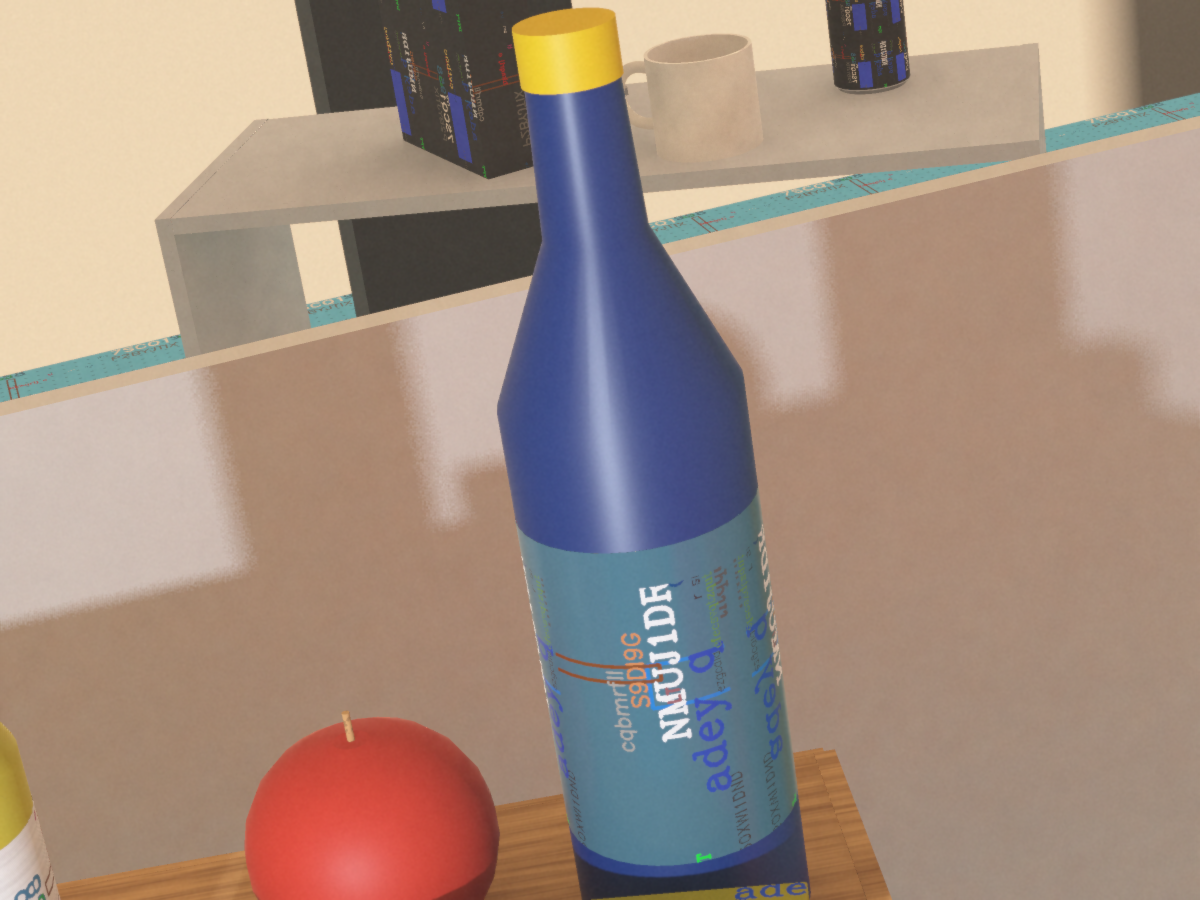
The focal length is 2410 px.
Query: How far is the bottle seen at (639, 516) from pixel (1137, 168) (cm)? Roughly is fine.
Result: Approx. 72 cm.
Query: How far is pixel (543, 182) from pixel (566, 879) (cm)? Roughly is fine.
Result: Approx. 26 cm.
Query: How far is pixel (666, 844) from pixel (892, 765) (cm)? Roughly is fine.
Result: Approx. 70 cm.
